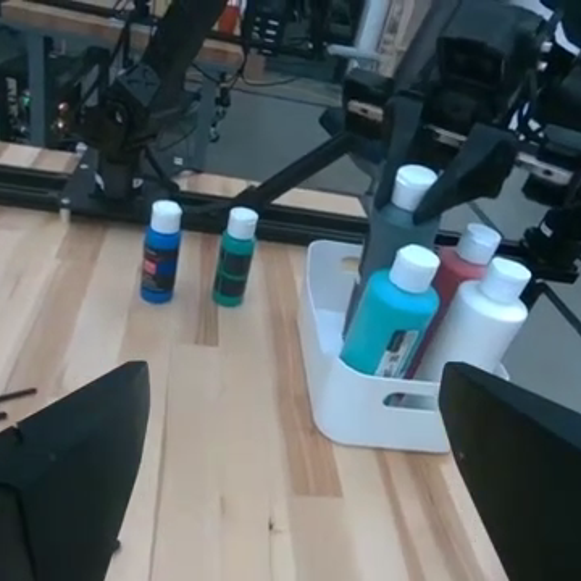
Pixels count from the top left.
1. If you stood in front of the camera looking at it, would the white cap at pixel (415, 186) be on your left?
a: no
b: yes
b
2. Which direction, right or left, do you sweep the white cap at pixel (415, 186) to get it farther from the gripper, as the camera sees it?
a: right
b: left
a
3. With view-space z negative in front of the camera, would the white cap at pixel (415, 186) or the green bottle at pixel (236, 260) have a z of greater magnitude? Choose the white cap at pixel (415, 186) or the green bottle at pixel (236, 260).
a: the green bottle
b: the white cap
a
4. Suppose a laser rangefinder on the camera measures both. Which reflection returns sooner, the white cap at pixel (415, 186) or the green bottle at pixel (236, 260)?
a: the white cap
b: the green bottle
a
